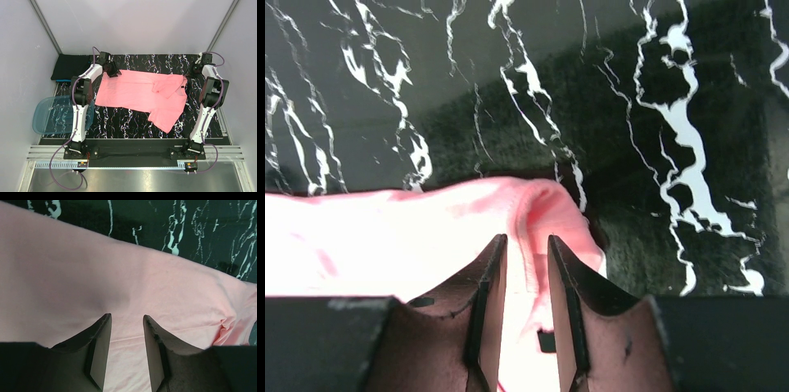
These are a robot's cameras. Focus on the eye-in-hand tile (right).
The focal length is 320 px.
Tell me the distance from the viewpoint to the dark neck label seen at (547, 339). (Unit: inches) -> 7.8
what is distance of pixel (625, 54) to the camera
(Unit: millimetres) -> 135
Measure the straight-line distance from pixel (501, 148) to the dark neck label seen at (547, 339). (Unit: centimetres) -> 11.9
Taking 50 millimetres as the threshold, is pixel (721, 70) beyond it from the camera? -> yes
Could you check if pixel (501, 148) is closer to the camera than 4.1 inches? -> no
